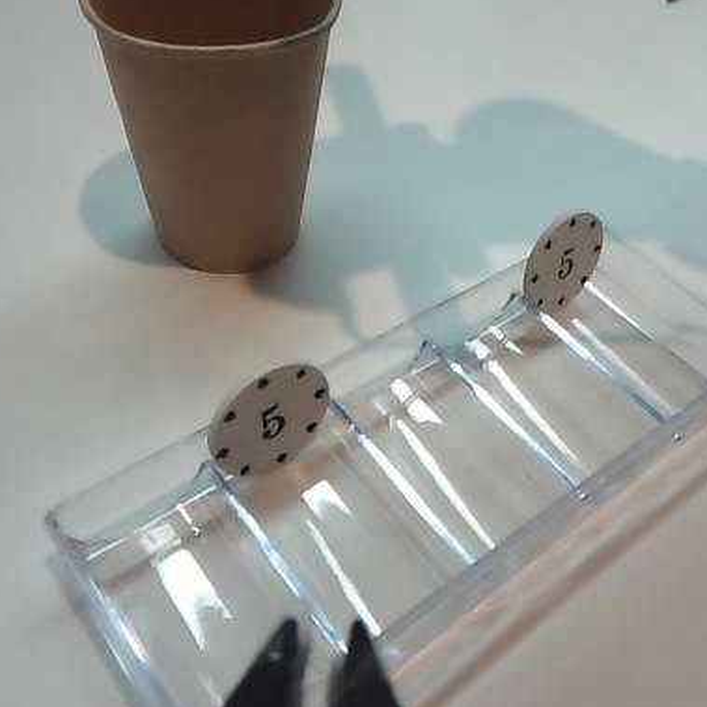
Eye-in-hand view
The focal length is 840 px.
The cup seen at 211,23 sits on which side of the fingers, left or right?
left

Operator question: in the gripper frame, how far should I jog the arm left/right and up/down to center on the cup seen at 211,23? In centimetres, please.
5.7 left, 2.8 up

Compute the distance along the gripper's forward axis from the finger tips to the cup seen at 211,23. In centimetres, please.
22.8

